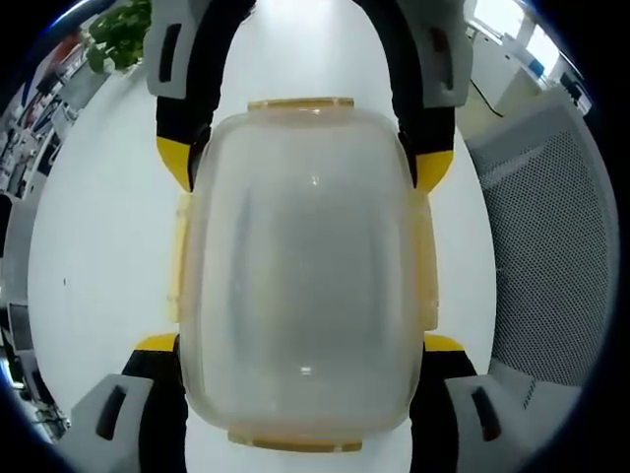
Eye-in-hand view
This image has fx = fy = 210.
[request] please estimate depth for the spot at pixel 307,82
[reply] approx. 21.7 centimetres
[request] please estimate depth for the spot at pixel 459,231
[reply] approx. 15.7 centimetres
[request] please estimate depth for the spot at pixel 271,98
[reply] approx. 21.1 centimetres
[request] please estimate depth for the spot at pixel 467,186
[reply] approx. 16.8 centimetres
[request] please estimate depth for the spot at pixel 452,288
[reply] approx. 14.5 centimetres
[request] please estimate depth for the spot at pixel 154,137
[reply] approx. 21.4 centimetres
